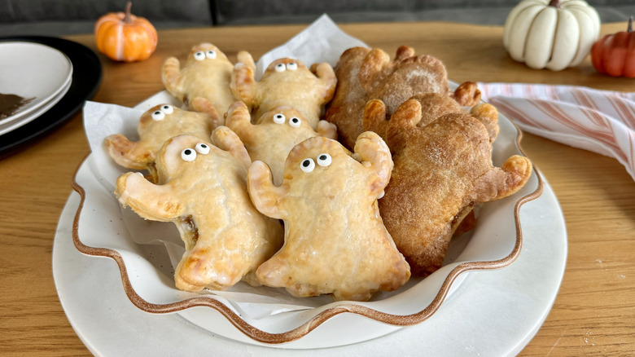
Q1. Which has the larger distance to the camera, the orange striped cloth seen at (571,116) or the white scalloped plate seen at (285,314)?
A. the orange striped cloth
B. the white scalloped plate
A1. A.

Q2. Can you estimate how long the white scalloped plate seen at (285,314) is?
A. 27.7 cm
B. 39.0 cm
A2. A.

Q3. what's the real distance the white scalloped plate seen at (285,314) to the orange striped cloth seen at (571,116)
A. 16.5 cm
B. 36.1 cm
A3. B.

